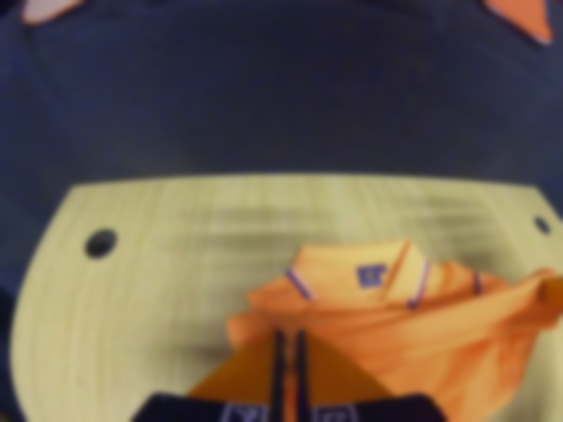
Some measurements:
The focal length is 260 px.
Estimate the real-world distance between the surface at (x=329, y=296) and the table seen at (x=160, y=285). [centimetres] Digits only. 20
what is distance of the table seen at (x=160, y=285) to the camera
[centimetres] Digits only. 27
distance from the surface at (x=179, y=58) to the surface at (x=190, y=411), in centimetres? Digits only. 34
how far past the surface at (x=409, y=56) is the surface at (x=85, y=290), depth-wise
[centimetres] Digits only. 4
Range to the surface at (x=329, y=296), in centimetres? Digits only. 26
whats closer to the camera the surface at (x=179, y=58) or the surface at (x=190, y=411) surface at (x=190, y=411)
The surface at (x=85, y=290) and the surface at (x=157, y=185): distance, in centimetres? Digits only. 22
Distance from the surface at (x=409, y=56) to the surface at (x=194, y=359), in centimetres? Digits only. 44
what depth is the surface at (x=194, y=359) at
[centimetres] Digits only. 21
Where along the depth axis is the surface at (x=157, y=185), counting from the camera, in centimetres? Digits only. 39
